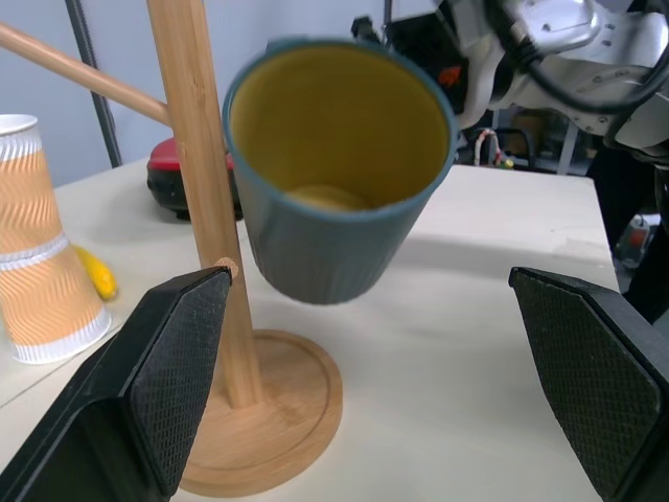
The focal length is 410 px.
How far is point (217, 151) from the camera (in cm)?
17.7
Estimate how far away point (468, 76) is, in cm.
22.6
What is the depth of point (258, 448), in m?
0.237
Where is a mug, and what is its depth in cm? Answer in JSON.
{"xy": [349, 188], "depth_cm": 22.1}
